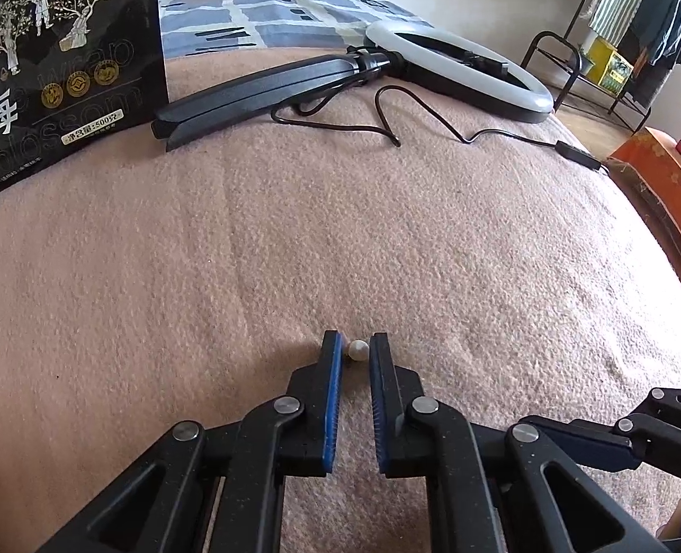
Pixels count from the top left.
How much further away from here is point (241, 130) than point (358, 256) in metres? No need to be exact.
By about 0.04 m.

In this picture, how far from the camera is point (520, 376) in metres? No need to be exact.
Looks like 0.13 m.

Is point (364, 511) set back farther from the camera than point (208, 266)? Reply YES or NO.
NO

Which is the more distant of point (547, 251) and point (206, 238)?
That would be point (547, 251).

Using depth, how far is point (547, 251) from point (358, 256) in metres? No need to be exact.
My estimate is 0.13 m.

